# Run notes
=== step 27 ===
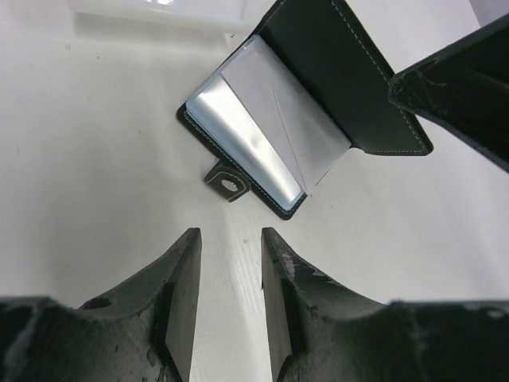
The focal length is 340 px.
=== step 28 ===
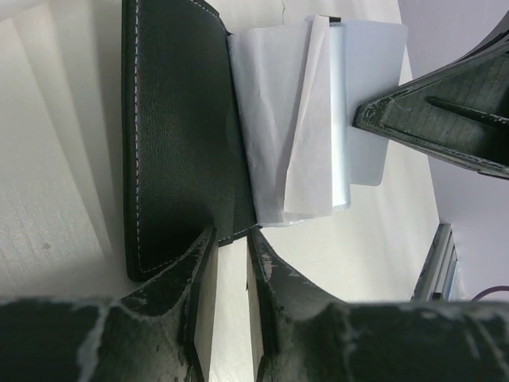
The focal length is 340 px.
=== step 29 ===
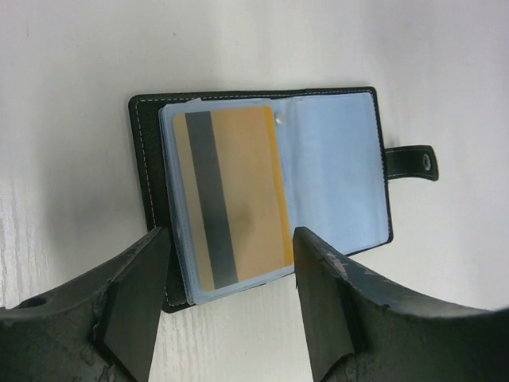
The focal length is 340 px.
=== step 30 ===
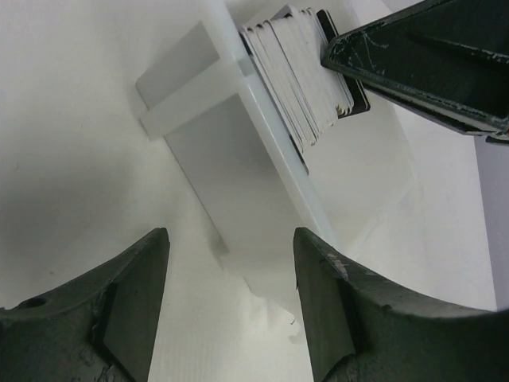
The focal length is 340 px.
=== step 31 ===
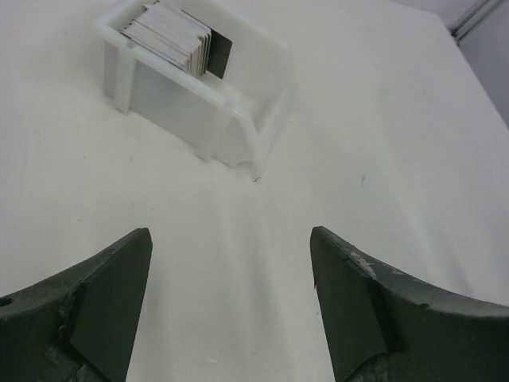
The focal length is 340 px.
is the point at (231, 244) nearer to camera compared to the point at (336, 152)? yes
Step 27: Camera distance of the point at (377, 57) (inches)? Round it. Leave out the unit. 6
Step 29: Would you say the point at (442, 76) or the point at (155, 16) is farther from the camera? point at (442, 76)
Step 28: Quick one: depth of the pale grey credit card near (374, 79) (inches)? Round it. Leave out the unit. 7
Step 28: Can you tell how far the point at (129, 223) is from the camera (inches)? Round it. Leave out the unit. 5
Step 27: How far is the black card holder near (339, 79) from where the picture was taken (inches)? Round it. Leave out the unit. 7
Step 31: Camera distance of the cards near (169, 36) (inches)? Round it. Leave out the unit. 11
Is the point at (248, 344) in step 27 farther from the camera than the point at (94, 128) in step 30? yes
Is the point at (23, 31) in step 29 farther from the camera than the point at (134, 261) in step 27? no
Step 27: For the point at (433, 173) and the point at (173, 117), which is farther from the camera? point at (433, 173)
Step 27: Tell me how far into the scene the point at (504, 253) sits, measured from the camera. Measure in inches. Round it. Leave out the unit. 16
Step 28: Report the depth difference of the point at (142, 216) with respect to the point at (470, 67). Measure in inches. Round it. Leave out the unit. -2
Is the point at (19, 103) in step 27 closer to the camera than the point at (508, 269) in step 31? yes
